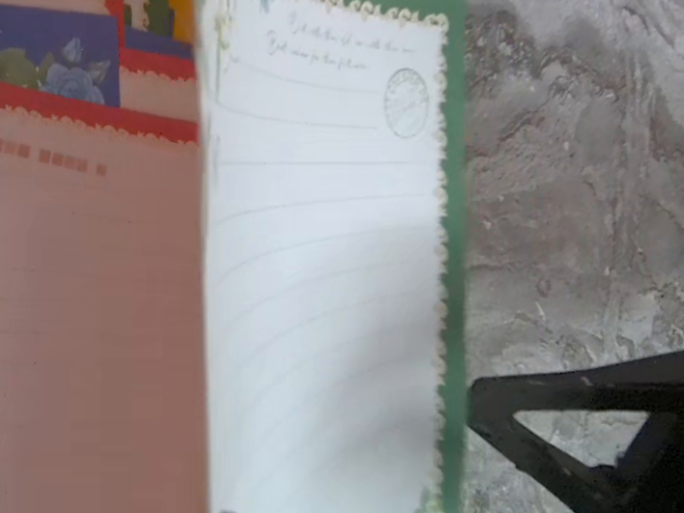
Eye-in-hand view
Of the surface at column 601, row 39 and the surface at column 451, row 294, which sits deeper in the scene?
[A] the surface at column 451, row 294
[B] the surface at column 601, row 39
[B]

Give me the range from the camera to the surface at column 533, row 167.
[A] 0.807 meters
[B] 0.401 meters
[B]

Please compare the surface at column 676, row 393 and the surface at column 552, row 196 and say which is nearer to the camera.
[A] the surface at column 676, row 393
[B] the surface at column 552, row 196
[A]

